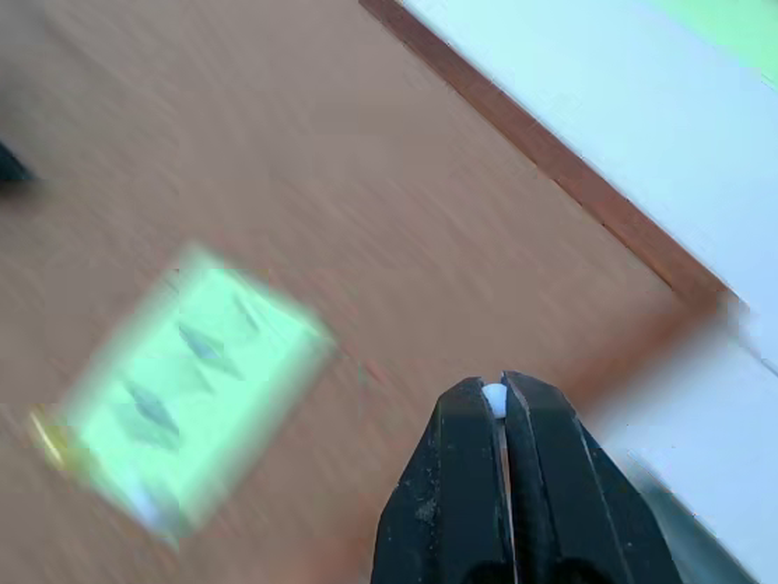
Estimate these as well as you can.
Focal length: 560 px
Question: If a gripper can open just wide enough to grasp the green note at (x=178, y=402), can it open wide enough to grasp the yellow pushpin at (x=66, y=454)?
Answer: Yes.

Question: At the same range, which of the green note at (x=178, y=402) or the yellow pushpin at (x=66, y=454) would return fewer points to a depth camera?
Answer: The yellow pushpin.

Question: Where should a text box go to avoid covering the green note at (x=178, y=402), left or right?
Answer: Right.

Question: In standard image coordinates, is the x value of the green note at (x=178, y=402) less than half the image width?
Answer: Yes.

